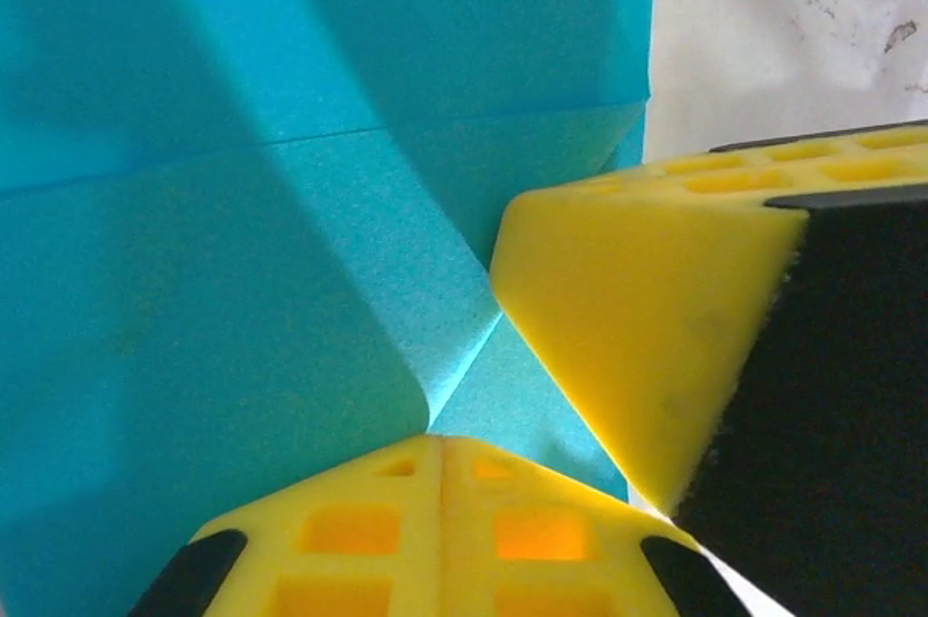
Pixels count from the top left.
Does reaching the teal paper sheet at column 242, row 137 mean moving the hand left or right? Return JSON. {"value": "left"}
